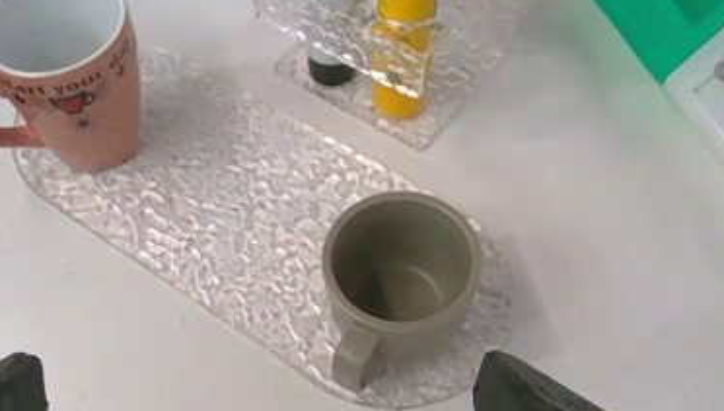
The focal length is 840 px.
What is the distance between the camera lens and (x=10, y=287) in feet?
1.316

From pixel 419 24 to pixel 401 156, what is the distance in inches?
3.09

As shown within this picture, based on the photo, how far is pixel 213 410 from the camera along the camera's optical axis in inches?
14.57

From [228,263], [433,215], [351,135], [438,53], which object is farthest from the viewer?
[438,53]

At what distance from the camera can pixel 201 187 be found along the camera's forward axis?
43.6 centimetres

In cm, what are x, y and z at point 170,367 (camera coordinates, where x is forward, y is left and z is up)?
(38.1, 9.0, -7.5)

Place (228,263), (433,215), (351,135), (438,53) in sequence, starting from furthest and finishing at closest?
(438,53), (351,135), (228,263), (433,215)

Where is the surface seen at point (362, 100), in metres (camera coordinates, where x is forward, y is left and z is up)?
(0.471, 0.001, 0.057)

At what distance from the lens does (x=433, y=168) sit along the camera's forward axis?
0.449 m

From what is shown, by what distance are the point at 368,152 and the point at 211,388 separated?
0.502 ft

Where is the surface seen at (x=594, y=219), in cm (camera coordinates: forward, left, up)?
(43.5, -11.4, -0.8)

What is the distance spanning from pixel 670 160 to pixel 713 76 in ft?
0.155

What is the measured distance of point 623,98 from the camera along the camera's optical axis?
48.0cm

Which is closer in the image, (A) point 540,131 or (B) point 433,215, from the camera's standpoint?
(B) point 433,215

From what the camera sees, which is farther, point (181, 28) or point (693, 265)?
point (181, 28)

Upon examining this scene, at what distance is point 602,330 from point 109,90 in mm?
254

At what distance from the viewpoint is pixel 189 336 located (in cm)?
39.0

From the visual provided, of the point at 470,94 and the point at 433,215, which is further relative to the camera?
the point at 470,94

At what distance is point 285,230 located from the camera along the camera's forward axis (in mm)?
423

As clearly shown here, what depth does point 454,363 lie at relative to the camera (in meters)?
0.386

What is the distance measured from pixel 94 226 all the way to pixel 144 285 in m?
0.045

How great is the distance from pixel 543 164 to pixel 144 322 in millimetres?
220

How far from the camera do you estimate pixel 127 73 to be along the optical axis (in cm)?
39.0
